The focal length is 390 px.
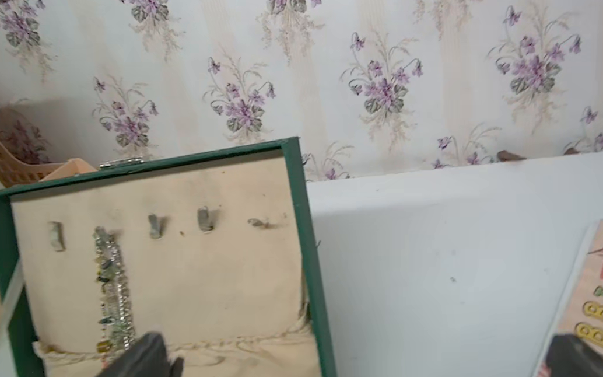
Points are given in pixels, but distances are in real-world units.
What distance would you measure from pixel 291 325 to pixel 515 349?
200 mm

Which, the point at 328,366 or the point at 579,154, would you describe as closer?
the point at 328,366

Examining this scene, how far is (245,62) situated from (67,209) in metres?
0.377

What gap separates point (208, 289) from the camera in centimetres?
27.6

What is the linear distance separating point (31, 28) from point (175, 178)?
0.581 metres

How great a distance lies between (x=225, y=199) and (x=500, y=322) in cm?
26.6

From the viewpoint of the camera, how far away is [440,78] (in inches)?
21.62

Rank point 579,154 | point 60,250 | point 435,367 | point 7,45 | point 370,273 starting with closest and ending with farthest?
point 60,250 < point 435,367 < point 370,273 < point 579,154 < point 7,45

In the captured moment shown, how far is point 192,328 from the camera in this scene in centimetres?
28.4

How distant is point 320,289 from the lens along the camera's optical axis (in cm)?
27.1

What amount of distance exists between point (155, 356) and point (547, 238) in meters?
0.435

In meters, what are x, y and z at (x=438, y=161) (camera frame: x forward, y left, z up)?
(0.608, -0.222, 0.041)

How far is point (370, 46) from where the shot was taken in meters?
0.551

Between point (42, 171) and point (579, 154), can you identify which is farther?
point (42, 171)

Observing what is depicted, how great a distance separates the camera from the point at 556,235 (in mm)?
413

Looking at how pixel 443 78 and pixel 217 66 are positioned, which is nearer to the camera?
pixel 443 78

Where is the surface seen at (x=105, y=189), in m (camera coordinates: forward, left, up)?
(0.282, 0.128, 0.002)

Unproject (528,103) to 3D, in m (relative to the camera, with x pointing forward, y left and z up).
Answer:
(0.536, -0.339, 0.117)

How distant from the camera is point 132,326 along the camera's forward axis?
11.60 inches

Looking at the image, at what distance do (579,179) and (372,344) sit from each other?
0.344 meters

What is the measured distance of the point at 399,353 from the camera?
35.9 centimetres

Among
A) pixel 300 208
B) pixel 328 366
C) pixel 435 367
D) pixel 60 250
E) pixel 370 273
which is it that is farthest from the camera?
pixel 370 273

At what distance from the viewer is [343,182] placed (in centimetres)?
61.0
